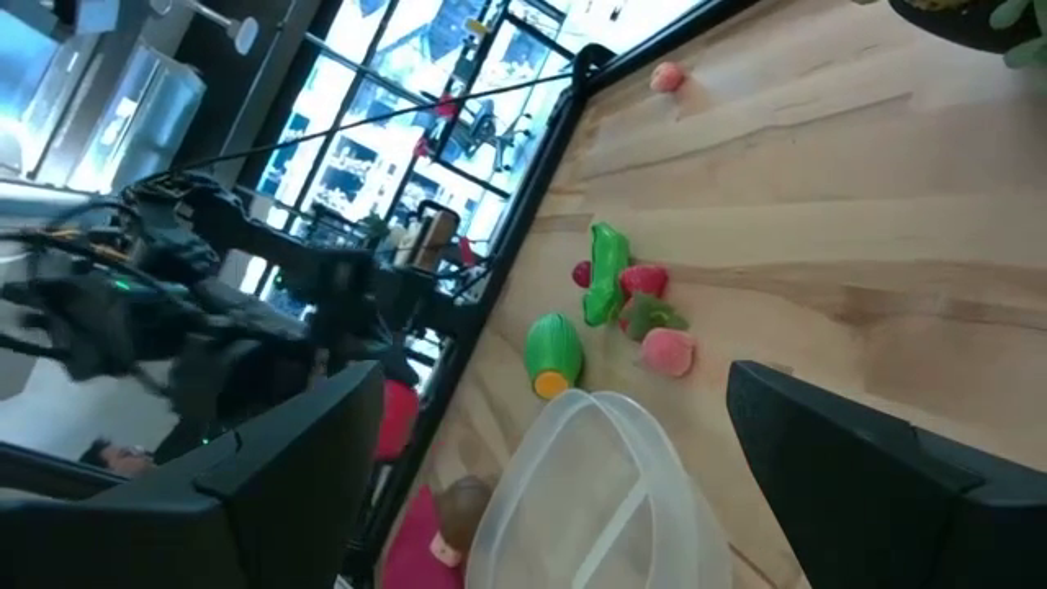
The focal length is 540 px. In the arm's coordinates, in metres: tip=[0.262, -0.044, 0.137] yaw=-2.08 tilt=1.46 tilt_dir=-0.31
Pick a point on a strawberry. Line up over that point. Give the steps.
Strawberry: pixel (642, 278)
Going straight down, the gripper lands at: (1042, 583)
Gap right in the picture ≈ -0.074 m
Gap up in the picture ≈ 0.237 m
Picture right, in the arm's axes = (cos(yaw), sin(yaw)) = (cos(-2.08), sin(-2.08)) = (-0.487, -0.873)
Picture up, in the arm's axes = (-sin(yaw), cos(yaw)) = (0.873, -0.487)
Move = gap right · picture right + gap up · picture up = -0.074 · (-0.487, -0.873) + 0.237 · (0.873, -0.487) = (0.243, -0.051) m
Target = tip + move = (0.262, -0.044) + (0.243, -0.051) = (0.505, -0.095) m
Length of the move = √(0.243² + (-0.051)²) = 0.248 m
Lined up already (within 0.02 m)? 0.248 ≥ 0.02, so no
